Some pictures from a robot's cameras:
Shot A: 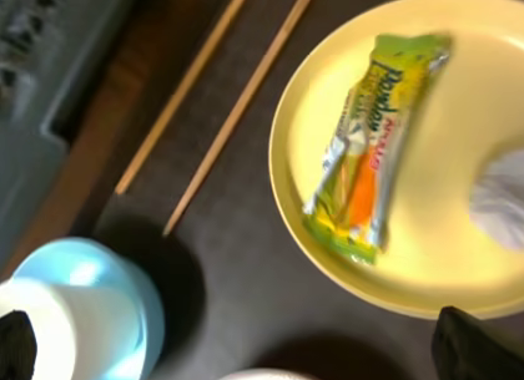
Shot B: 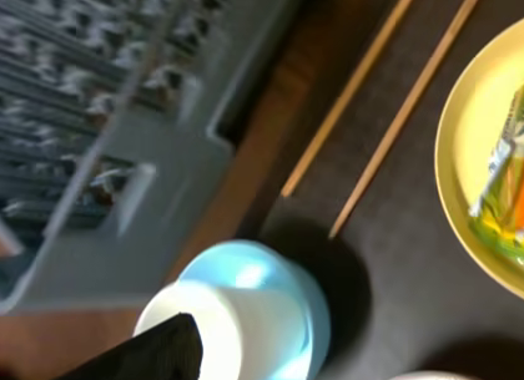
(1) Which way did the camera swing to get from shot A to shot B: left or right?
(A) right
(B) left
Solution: B
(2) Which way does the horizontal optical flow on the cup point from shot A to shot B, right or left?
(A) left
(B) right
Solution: B
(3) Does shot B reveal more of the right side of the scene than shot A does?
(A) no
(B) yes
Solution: A
